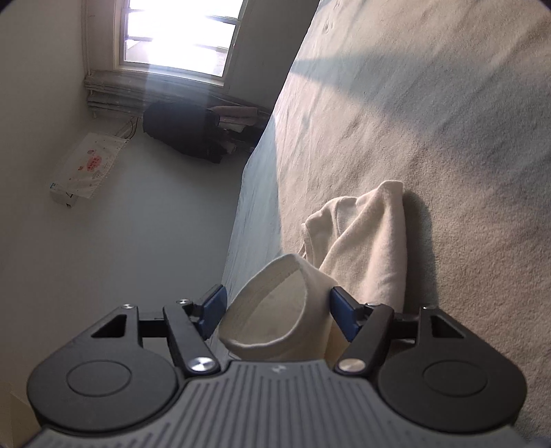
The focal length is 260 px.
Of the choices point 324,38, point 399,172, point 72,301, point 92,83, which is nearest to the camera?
point 399,172

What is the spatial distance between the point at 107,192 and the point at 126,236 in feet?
1.655

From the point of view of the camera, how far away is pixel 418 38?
142 mm

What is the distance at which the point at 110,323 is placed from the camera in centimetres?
6.7

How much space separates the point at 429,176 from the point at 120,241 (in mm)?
2229

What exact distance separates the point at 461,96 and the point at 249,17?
2.309m

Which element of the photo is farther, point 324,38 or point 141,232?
point 141,232

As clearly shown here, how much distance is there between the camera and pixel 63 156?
1.889m

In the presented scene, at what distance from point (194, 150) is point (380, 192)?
2547 mm

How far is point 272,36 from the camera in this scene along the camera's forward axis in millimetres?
1751

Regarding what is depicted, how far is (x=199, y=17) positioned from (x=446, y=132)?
257.6cm

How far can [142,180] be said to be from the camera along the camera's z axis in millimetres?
2169

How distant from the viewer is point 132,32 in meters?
1.723

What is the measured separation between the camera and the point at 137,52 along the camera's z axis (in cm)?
193.4

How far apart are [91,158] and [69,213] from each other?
57.8 centimetres

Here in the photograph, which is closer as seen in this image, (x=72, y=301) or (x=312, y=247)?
(x=312, y=247)

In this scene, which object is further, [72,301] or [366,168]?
[72,301]

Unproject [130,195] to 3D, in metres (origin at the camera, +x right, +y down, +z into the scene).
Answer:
(-1.342, -0.303, 2.062)

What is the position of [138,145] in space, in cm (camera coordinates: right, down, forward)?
(-146.3, -87.4, 231.4)

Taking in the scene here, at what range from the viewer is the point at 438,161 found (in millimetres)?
121

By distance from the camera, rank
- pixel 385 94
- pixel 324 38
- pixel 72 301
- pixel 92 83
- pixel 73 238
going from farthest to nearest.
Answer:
1. pixel 92 83
2. pixel 73 238
3. pixel 72 301
4. pixel 324 38
5. pixel 385 94

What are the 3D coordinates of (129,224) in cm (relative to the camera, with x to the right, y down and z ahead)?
(-127.5, -3.9, 195.0)

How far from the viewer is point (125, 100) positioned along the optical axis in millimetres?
2190
